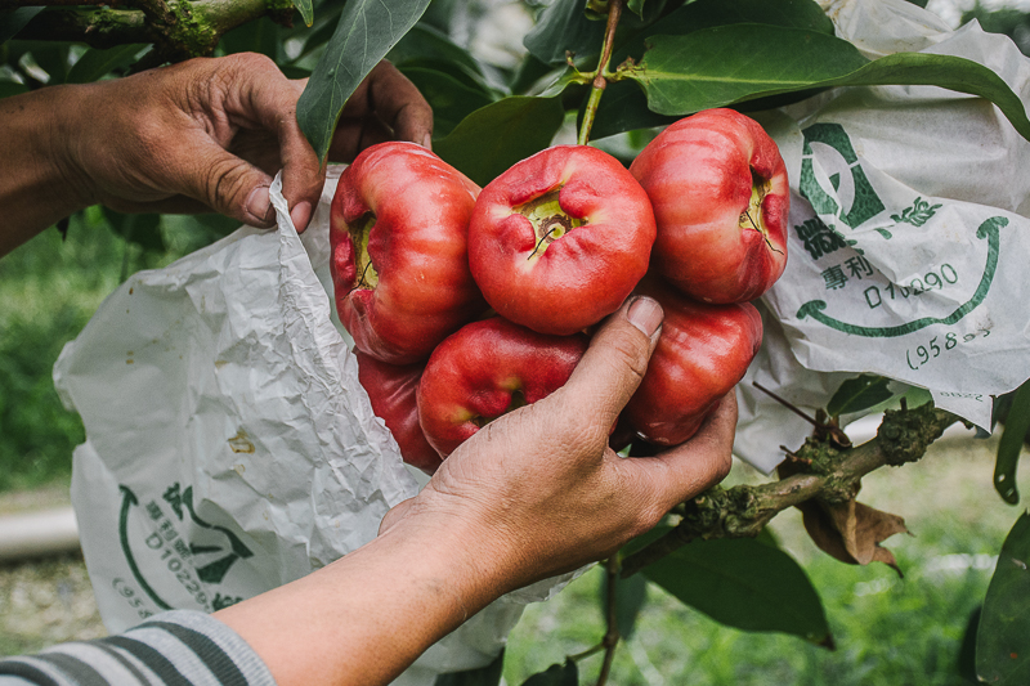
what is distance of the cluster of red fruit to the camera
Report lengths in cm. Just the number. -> 38.5
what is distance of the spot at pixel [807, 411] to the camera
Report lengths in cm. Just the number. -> 52.1
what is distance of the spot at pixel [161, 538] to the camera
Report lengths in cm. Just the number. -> 55.6
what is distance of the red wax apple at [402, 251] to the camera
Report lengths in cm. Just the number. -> 41.0
